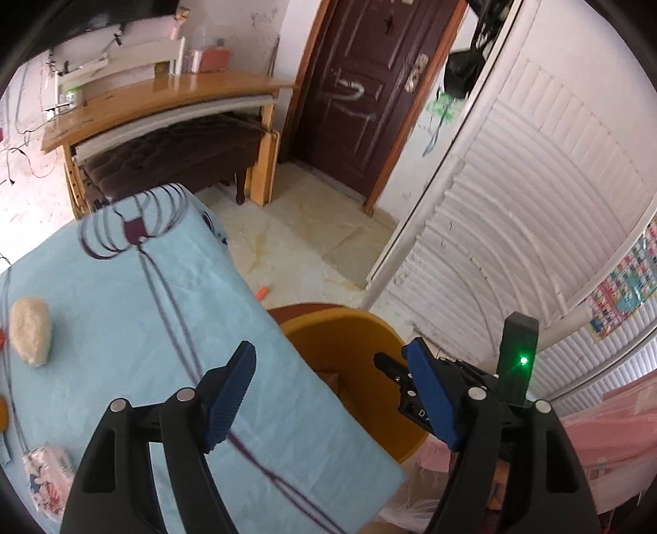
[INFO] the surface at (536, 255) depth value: 29.6 cm
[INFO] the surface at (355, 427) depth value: 15.8 cm
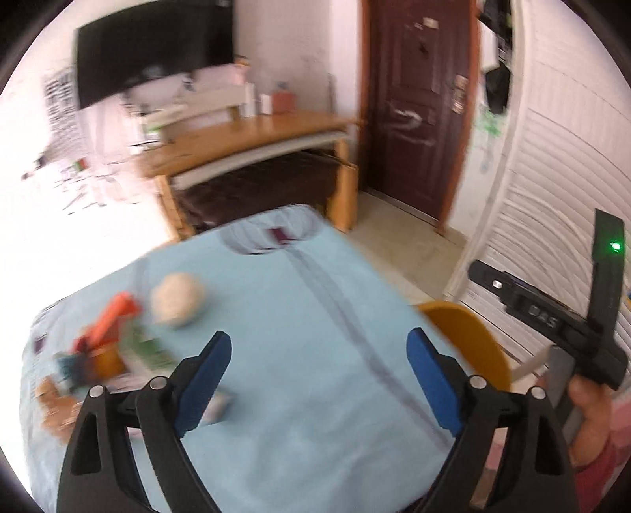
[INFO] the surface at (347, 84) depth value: 151.5 cm
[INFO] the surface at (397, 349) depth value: 20.3 cm
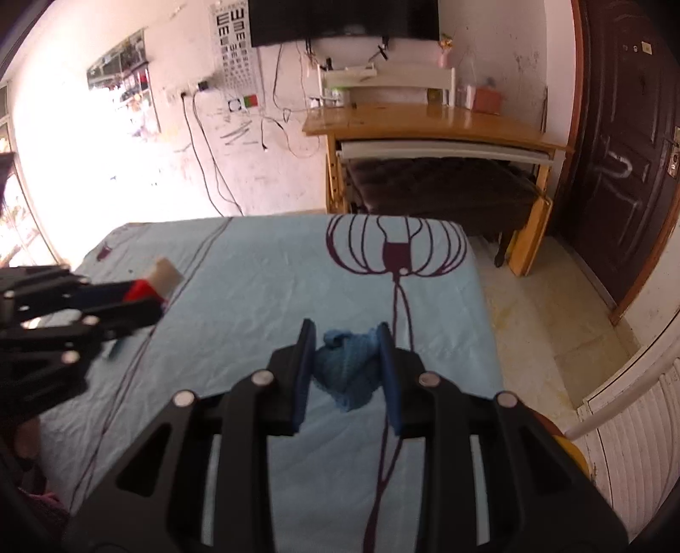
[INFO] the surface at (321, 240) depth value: 25.6 cm
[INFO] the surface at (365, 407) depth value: 13.7 cm
